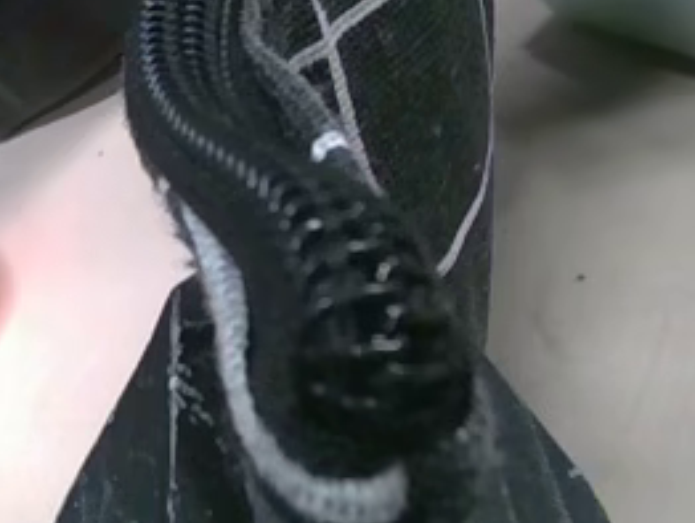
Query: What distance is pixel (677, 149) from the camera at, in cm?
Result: 19.3 cm
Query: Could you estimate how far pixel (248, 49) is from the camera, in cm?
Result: 7.7 cm
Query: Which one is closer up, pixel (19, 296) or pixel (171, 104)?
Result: Pixel (171, 104)
